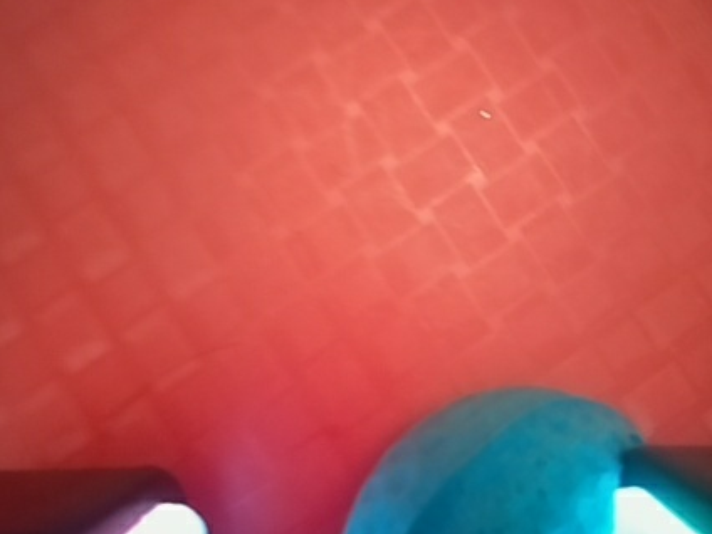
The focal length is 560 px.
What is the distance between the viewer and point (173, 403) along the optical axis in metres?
0.092

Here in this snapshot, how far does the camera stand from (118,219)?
9.5 cm

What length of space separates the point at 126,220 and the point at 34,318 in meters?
0.023

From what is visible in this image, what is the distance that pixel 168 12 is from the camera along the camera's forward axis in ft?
0.324

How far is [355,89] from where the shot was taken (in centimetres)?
9.8

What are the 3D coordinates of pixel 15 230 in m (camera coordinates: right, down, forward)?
(-0.058, -0.006, 0.094)

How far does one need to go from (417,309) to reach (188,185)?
44 mm

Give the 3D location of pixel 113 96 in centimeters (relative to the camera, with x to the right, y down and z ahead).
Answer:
(-4.2, -3.0, 9.7)

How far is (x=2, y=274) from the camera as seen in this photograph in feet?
0.307

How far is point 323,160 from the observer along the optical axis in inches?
3.80

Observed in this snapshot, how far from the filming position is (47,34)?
0.098 m

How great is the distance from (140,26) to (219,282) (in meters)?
0.047

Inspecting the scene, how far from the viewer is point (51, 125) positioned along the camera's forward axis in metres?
0.096

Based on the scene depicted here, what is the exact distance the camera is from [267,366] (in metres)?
0.093

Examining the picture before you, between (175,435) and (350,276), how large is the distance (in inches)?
1.56

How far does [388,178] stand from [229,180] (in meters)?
0.027

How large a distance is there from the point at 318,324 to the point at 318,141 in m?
0.031

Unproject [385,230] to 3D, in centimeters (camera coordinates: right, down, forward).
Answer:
(0.5, -0.6, 9.6)
